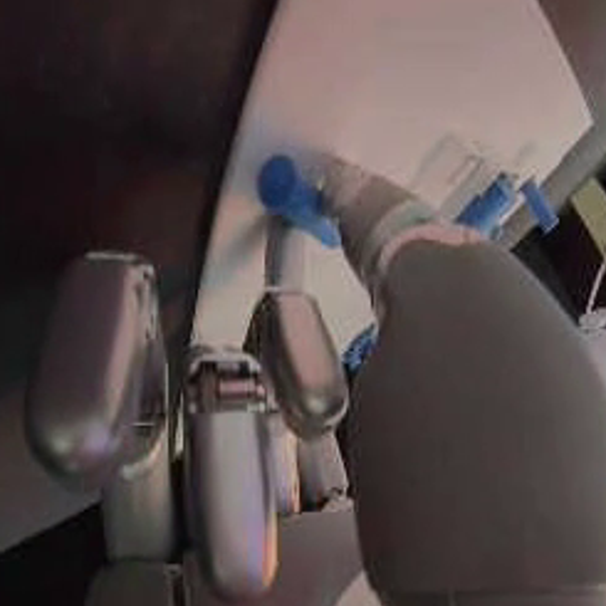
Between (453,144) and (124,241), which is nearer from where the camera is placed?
(124,241)

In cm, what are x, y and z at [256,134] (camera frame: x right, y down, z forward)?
(-1.4, -3.9, 9.3)

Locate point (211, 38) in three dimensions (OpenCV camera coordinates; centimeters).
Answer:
(-2.2, -4.9, 6.7)

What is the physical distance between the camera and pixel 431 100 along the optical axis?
0.118m

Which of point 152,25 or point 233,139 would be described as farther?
point 233,139

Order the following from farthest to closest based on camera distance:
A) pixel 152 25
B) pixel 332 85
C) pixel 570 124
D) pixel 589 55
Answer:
1. pixel 570 124
2. pixel 589 55
3. pixel 332 85
4. pixel 152 25

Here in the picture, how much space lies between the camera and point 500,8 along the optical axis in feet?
0.300

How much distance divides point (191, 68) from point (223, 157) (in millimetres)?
29

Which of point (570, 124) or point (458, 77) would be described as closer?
point (458, 77)

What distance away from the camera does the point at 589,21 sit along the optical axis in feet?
0.380

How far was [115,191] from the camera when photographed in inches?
3.25

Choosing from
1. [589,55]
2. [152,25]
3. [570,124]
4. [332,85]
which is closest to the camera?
[152,25]

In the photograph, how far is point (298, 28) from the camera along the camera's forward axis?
0.073 m

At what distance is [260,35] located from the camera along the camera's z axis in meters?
0.073

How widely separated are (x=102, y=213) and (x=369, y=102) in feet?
0.291

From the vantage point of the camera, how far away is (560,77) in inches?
5.80

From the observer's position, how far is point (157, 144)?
8.1 cm

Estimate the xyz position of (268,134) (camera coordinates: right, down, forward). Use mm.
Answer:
(-11, -40, 96)

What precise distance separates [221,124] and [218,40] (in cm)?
2.2

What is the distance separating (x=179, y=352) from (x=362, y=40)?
0.143m

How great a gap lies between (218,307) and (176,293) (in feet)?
0.083

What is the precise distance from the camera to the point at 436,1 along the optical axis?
8.1cm

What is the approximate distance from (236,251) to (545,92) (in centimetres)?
19.5
